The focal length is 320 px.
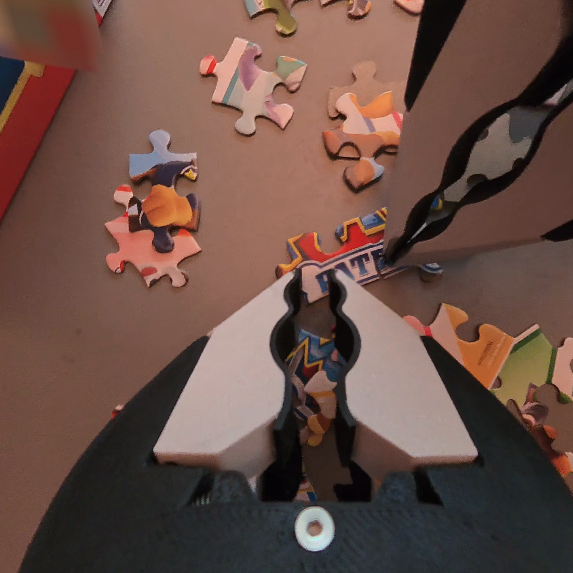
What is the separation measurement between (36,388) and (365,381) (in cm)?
17.8

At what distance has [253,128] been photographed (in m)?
0.164

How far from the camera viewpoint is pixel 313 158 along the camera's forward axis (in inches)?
6.32

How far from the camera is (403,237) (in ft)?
0.413

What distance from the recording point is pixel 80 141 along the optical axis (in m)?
0.177

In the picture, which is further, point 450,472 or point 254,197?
point 254,197

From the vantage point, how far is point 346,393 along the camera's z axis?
0.073 metres

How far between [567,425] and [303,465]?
12.9 cm

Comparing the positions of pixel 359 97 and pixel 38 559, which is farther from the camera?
pixel 359 97

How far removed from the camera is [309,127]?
0.162m

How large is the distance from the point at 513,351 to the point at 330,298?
9.6 cm

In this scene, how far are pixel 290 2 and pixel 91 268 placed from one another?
0.536 ft

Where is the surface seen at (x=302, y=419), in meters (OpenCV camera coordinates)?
(0.009, 0.066, 0.154)

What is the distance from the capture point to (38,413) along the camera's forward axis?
0.173 metres

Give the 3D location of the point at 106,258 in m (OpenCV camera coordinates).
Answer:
(-0.089, -0.013, 0.173)

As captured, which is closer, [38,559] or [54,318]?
[38,559]

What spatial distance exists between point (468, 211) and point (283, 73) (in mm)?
118

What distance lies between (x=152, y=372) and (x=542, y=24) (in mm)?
187

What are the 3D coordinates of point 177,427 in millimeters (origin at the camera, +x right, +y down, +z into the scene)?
(-23, 31, 69)

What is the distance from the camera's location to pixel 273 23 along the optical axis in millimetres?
167

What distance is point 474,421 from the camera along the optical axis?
6.4 cm
